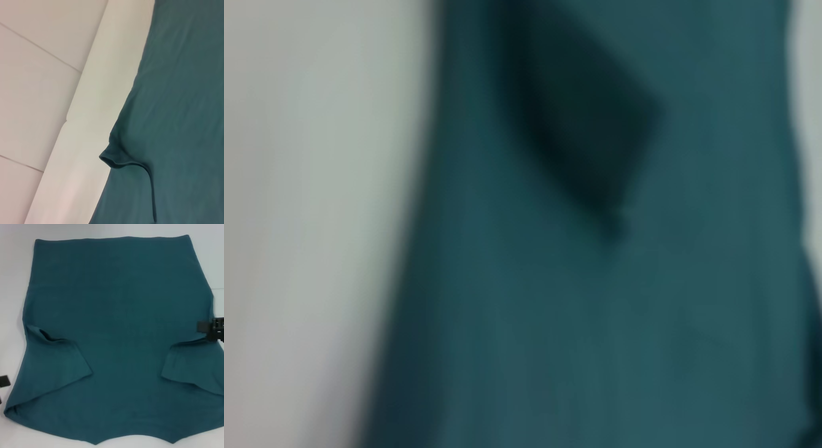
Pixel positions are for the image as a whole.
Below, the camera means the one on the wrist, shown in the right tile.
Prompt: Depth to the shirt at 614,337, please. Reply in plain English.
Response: Roughly 15.5in from the viewpoint.

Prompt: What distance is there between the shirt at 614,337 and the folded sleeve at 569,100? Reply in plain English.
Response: Just about 4.5in.

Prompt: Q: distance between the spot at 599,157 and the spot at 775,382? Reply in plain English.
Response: It comes to 13.1in.

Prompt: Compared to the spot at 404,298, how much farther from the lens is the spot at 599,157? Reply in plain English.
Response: It's 2.3in deeper.

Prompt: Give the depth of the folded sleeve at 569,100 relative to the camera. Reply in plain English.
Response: Its depth is about 12.7in.

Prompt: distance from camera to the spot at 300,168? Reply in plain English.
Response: Looks like 9.7in.

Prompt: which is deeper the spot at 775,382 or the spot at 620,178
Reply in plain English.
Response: The spot at 775,382, it's more distant.

